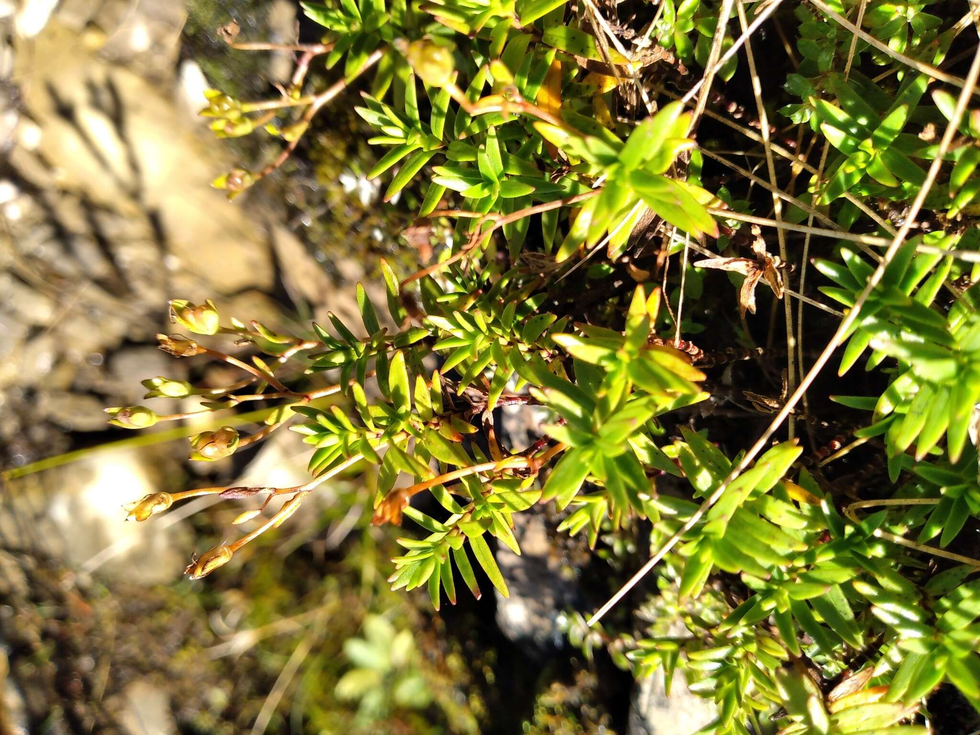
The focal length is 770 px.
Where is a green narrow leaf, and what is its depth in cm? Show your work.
Position in the image: (488, 563)
Endpoints: (473, 536), (506, 596)
Size in pixels = √((506 - 473)² + (596 - 536)²) = 68 px
Physical size ≈ 1.4 cm
Depth = focal length · physical size / size in pixels = 770 · 1.4 / 68 = 15.9 cm
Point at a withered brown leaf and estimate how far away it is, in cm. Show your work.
Position in the image: (751, 272)
Endpoints: (695, 261), (782, 282)
Size in pixels = √((782 - 695)² + (282 - 261)²) = 89 px
Physical size ≈ 1.9 cm
Depth = focal length · physical size / size in pixels = 770 · 1.9 / 89 = 16.4 cm
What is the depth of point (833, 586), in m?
0.148
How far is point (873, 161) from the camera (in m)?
0.148
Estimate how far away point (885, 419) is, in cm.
14.2
